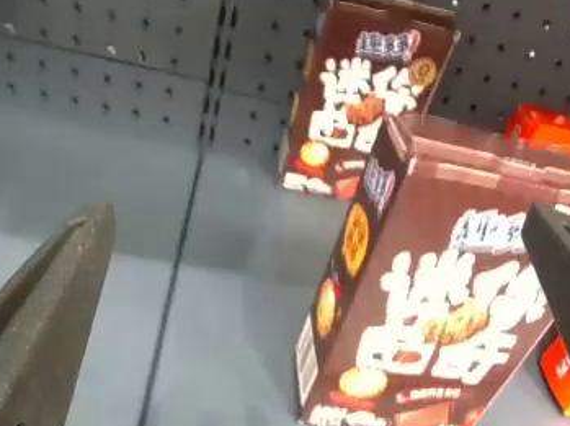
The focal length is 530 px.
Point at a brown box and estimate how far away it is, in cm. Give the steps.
Location: (427, 319)
Opposite edges: (334, 250), (544, 331)
Size in the image = sqrt((544 - 334)^2 + (331 - 250)^2) = 225 px
Real size ≈ 9.5 cm
Distance = focal length * real size / size in the image = 530 * 9.5 / 225 = 22.4 cm
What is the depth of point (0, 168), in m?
0.356
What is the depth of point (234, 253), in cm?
34.8
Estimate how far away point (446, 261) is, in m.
0.201
